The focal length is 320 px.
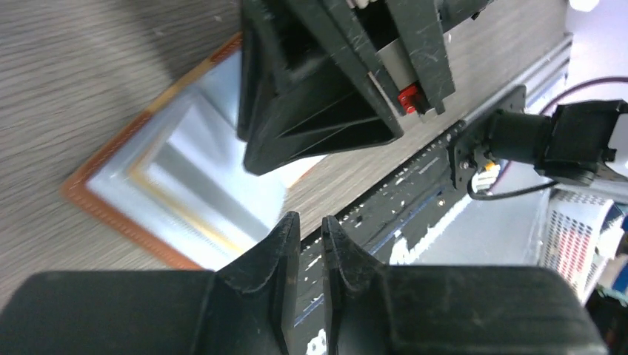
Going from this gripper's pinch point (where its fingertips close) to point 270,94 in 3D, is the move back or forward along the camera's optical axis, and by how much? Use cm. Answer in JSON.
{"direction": "back", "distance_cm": 4.1}

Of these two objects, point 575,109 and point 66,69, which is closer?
point 66,69

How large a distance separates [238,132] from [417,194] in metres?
0.253

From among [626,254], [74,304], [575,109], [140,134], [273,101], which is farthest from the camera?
[626,254]

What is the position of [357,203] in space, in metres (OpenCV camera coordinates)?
(0.041, 0.022, 0.303)

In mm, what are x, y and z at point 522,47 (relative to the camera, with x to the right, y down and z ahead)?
(294, -186, 446)

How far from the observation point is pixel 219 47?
0.605 ft

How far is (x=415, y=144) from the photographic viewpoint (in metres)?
0.337

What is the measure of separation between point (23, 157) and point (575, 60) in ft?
2.560

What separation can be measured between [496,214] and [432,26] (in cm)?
54.8

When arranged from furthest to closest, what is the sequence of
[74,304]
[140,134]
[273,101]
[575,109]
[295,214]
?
1. [575,109]
2. [140,134]
3. [295,214]
4. [273,101]
5. [74,304]

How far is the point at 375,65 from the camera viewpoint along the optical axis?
9.4 cm

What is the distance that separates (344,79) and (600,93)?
2.280ft

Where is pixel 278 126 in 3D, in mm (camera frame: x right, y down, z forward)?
(-15, -22, 132)

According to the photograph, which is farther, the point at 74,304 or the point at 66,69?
the point at 66,69

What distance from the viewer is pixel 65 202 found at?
157mm

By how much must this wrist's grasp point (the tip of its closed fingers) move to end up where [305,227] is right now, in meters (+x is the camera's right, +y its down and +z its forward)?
(-0.004, 0.022, 0.116)

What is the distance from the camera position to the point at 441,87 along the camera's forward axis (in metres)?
0.109

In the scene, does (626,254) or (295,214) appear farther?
(626,254)

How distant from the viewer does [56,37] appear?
0.457 feet

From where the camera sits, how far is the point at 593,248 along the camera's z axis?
68.5 centimetres

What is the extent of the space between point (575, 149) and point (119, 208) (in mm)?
411

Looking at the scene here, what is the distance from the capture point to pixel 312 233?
0.274 metres

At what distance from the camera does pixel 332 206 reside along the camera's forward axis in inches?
11.02

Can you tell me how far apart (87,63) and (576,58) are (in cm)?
74.6

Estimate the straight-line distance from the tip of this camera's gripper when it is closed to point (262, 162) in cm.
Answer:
3.5

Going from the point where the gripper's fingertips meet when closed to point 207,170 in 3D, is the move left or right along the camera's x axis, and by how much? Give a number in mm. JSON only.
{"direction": "left", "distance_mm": 55}
